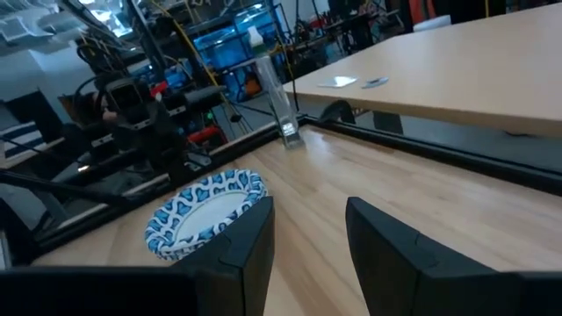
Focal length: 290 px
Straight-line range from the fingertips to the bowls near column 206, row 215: 382 millimeters.
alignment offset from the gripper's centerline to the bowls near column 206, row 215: Left by 133 millimeters and down by 191 millimeters.
